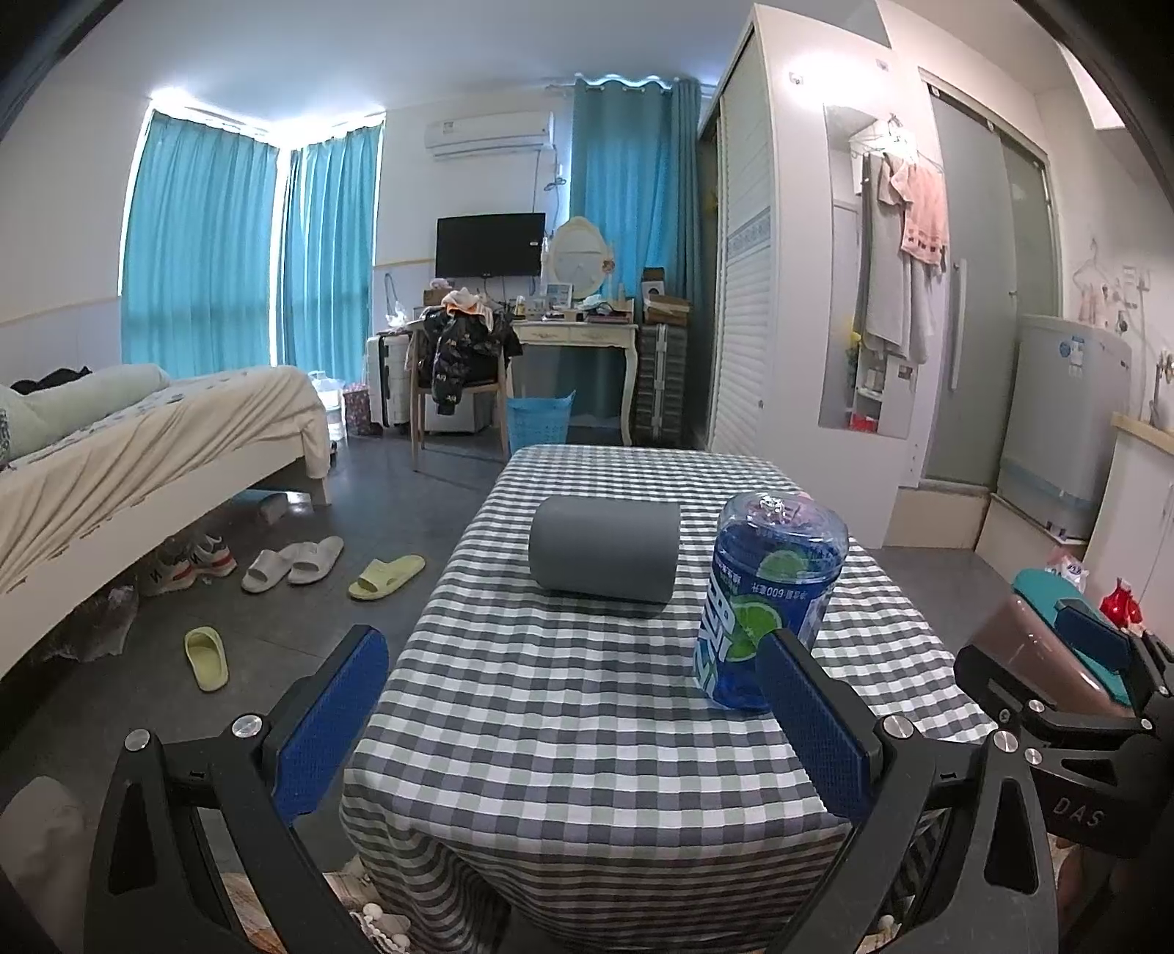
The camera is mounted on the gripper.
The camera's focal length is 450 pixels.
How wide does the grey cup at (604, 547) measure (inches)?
2.8

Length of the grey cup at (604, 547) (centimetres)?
10.1

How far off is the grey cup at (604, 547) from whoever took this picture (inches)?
11.7

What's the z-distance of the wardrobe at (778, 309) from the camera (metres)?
1.200

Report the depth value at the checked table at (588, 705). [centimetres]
23.0

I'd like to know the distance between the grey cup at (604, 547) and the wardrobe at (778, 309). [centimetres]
126.2

